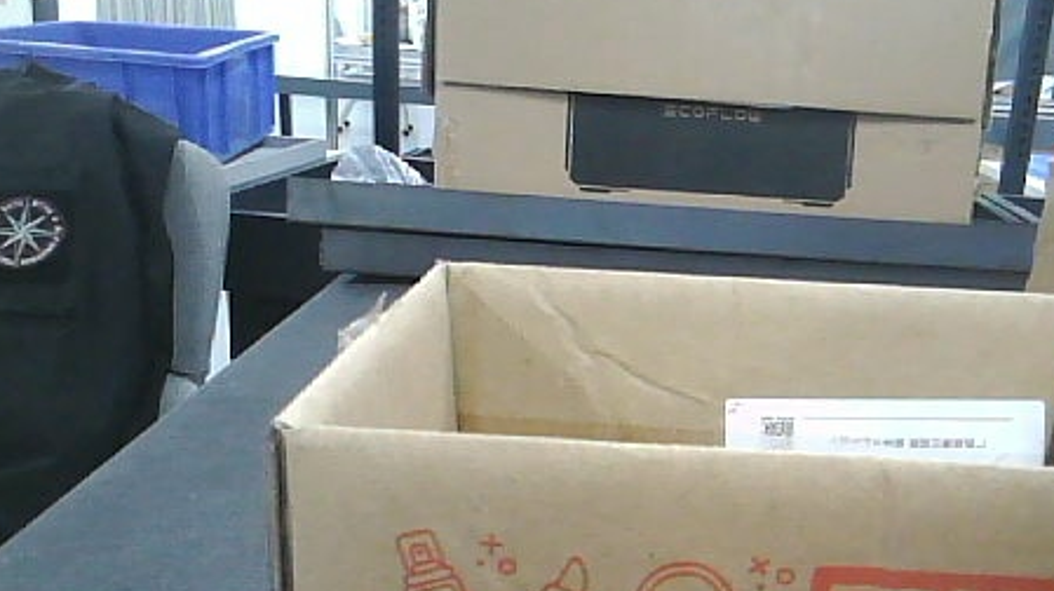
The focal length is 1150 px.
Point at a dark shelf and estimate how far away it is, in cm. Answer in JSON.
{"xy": [653, 233], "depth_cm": 95.5}
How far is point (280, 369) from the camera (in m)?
0.760
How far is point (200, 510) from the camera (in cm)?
55.7
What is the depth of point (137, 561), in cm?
50.1
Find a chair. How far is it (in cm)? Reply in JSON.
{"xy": [43, 287], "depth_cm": 109.9}
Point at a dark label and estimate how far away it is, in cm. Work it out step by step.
Location: (712, 151)
Endpoints: (568, 140), (852, 158)
Apparent size = sqrt((852 - 568)^2 + (158 - 140)^2) = 285 px
Actual size: about 24.5 cm
Distance from the camera = focal length * actual size / apparent size = 1150 * 24.5 / 285 = 98.9 cm
